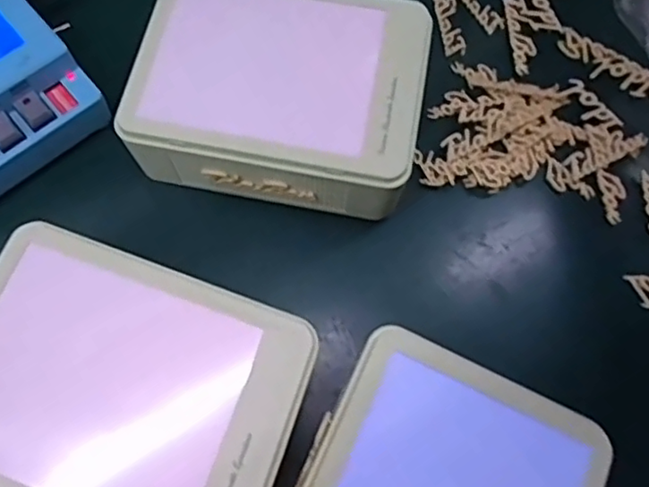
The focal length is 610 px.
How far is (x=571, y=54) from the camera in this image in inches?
14.47

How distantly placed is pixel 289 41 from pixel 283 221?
0.164 metres

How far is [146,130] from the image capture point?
27.7 cm

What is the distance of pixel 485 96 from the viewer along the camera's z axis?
1.149ft

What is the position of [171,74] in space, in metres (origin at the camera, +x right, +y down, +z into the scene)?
(-0.110, -0.122, 0.428)

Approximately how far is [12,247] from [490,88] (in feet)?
0.862

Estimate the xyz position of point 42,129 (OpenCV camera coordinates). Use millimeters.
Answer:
(-142, -58, 301)

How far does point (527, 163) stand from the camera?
1.100ft

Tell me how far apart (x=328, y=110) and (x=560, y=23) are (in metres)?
0.160

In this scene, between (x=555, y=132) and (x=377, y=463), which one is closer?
(x=377, y=463)

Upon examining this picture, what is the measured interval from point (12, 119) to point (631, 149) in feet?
1.081

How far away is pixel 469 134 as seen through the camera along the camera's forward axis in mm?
334

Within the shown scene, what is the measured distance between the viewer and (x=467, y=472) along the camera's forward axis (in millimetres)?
243

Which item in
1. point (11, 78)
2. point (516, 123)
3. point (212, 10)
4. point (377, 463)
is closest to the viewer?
point (377, 463)

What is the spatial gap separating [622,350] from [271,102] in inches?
10.89

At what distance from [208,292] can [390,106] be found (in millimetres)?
119

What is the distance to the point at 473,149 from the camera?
33.8cm

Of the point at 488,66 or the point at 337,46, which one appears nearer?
the point at 488,66

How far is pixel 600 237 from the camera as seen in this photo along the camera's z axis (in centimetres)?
34.3

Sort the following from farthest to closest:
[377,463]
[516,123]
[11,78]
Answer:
[516,123] → [11,78] → [377,463]

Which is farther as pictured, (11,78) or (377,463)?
(11,78)

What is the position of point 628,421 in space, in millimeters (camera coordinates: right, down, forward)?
(176, 102, 372)

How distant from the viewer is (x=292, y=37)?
421mm
